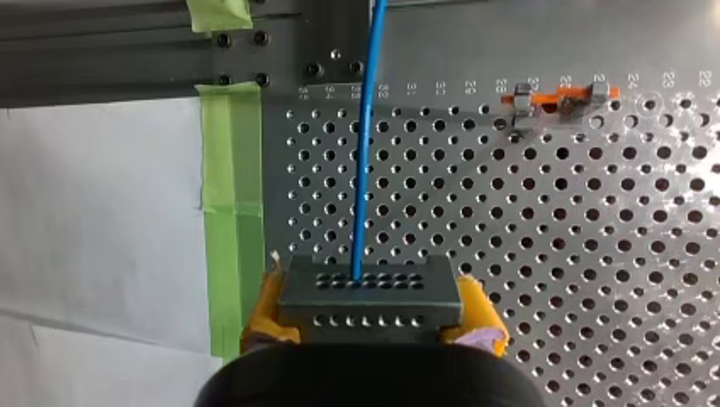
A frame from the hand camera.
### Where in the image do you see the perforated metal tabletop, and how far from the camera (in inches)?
<596, 238>, 13.3 inches

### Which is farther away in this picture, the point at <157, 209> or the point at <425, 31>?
point at <157, 209>

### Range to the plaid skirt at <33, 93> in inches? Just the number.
Not in this picture.

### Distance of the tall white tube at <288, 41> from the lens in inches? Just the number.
Not found.

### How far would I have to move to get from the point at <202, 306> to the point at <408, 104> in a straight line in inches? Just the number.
9.1

